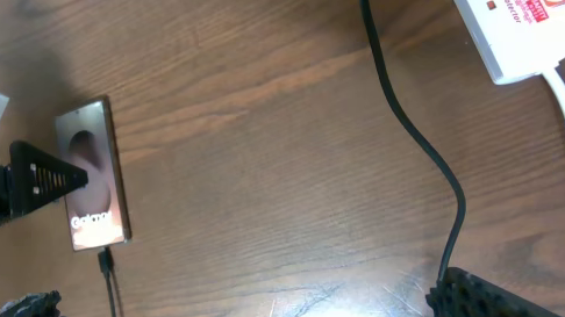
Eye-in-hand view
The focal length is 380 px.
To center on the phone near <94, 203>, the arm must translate left.
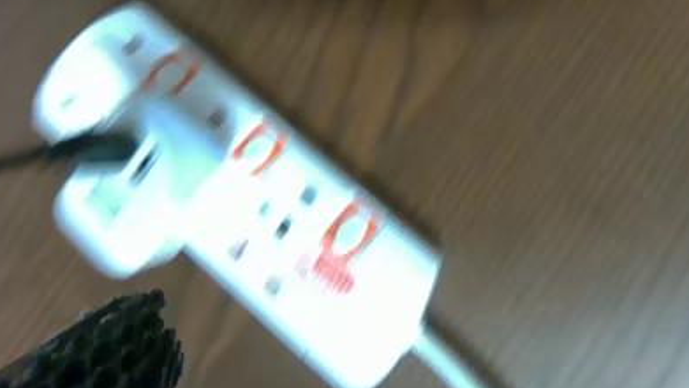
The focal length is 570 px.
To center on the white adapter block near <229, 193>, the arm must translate left.
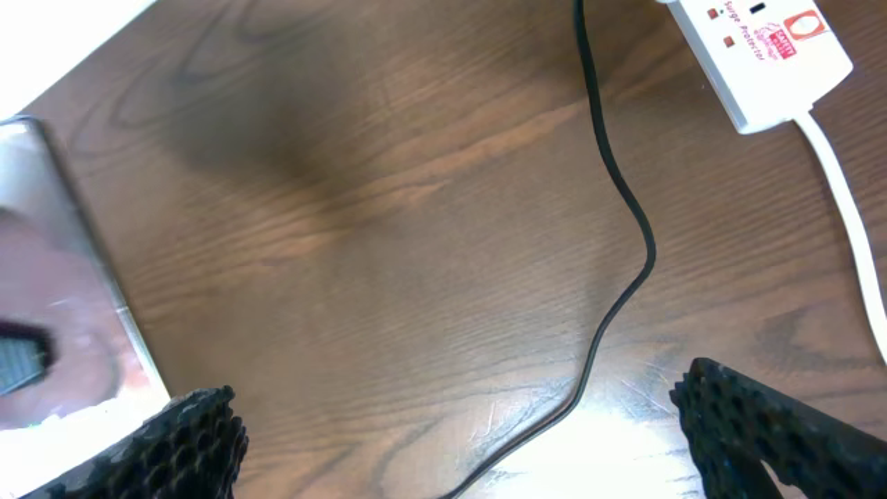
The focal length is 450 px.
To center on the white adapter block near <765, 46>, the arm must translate right.
